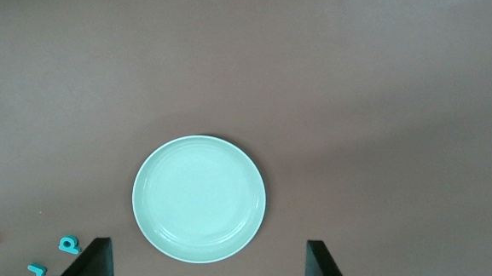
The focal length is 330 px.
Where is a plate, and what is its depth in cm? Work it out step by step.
Position in the image: (200, 194)
Edge pixels: (132, 199), (265, 199)
Apparent size = 265 - 132 = 133 px
Real size ≈ 19.9 cm
Distance from the camera = focal length · real size / apparent size = 330 · 19.9 / 133 = 49.4 cm
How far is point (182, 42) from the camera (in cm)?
48.3
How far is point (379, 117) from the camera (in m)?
0.50
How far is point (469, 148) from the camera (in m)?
0.50
